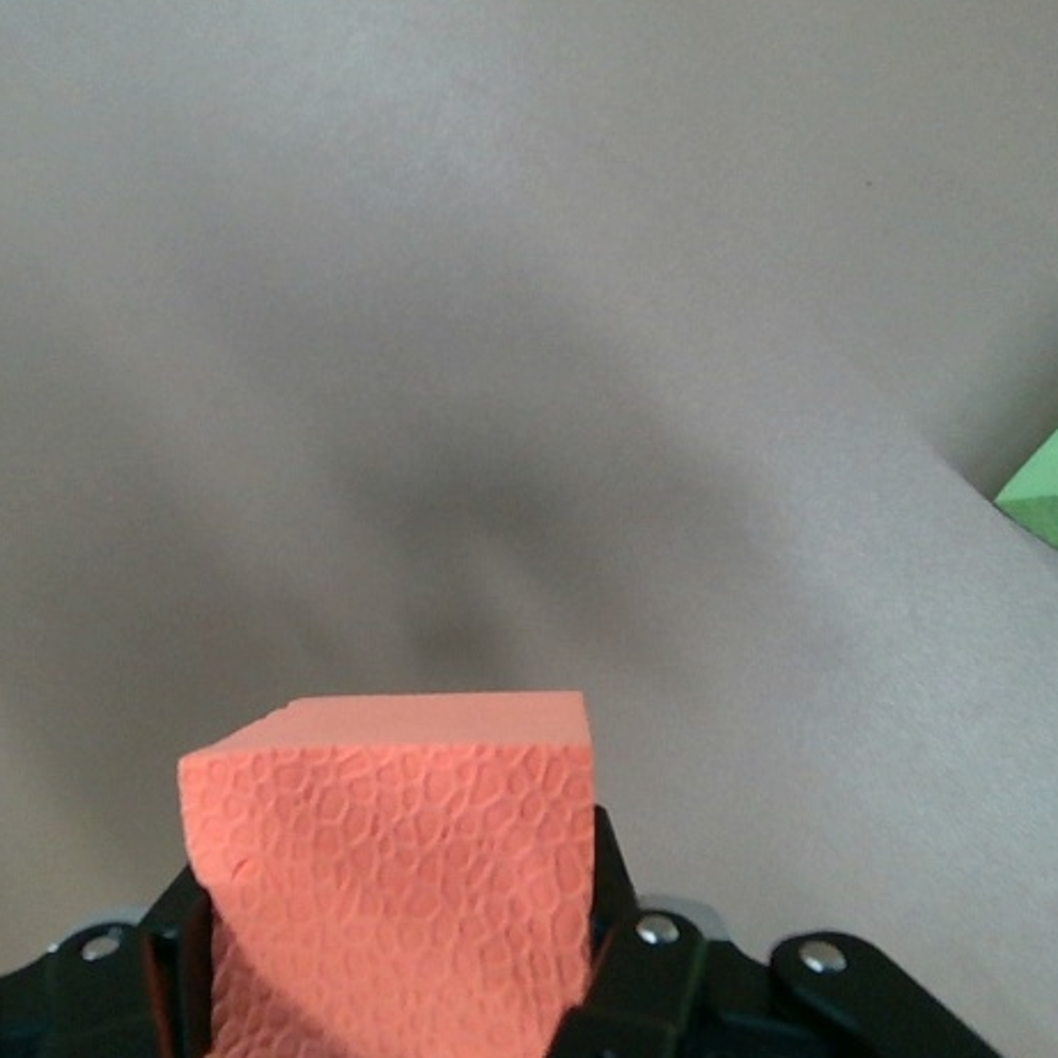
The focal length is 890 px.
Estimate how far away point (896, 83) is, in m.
0.280
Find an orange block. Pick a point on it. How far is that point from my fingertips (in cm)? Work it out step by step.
Where the fingertips would meet: pixel (415, 845), depth: about 16.4 cm
Orange block: pixel (389, 850), depth: about 12.4 cm
Forward = object depth - fingertip depth = 12.4 - 16.4 = -4.0 cm
Right of the fingertips: about -0.1 cm
Down from the fingertips: about -1.4 cm
Total distance = sqrt(forward^2 + right^2 + down^2) = sqrt((-4.0)^2 + (-0.1)^2 + (-1.4)^2) = 4.2 cm
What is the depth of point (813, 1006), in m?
0.098
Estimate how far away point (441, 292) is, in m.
0.319
